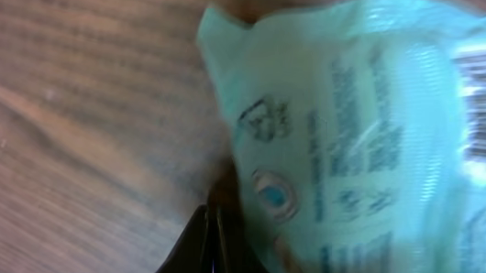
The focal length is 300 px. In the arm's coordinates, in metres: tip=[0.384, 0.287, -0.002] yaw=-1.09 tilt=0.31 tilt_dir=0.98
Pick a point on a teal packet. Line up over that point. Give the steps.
Teal packet: pixel (336, 76)
Going straight down, the gripper lands at: (213, 216)
Gap right in the picture ~ 0.033 m
Gap up in the picture ~ 0.047 m
Picture right, in the arm's axes = (cos(yaw), sin(yaw)) = (cos(-1.09), sin(-1.09)) = (0.462, -0.887)
Picture up, in the arm's axes = (-sin(yaw), cos(yaw)) = (0.887, 0.462)
Move = gap right * picture right + gap up * picture up = 0.033 * (0.462, -0.887) + 0.047 * (0.887, 0.462) = (0.057, -0.008) m
Goal = tip + move = (0.384, 0.287) + (0.057, -0.008) = (0.441, 0.279) m
Distance to move = sqrt(0.057**2 + (-0.008)**2) = 0.058 m
Lined up to begin with (within 0.02 m)? 0.058 >= 0.02, so no
